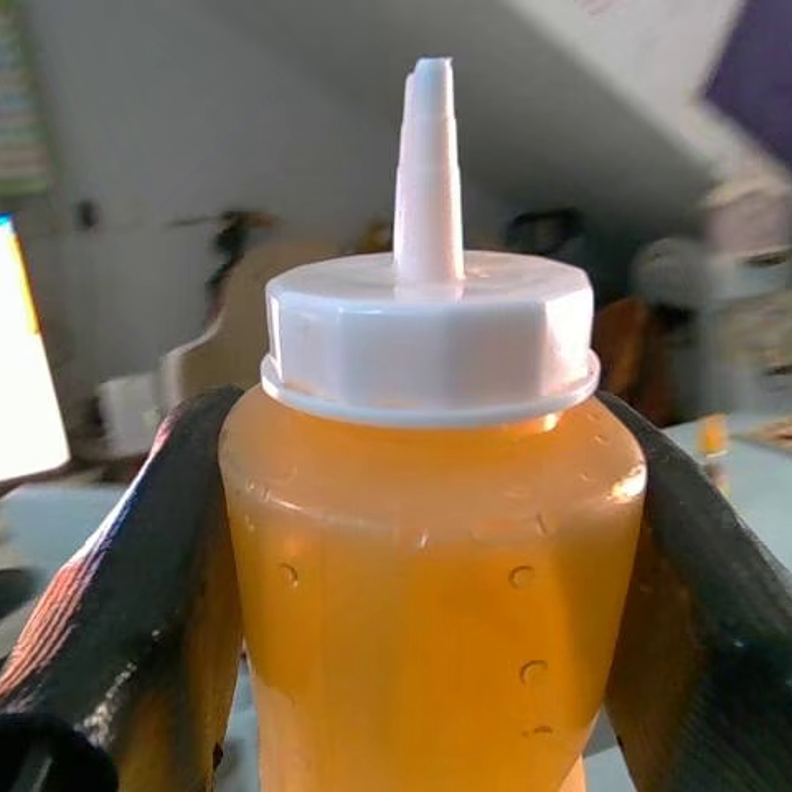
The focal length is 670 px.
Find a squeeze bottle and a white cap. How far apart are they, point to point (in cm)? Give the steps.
Squeeze bottle: at (459, 660), depth ≈ 6.2 cm
White cap: at (431, 334), depth ≈ 5.7 cm
Difference across the image ≈ 3.0 cm
Depth difference = 6.2 − 5.7 = 0.5 cm
Total distance = √(difference across the image² + depth difference²) = √(3.0² + 0.5²) = 3.0 cm
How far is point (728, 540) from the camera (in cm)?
6.2
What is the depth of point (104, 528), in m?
0.061
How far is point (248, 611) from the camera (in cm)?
6.6
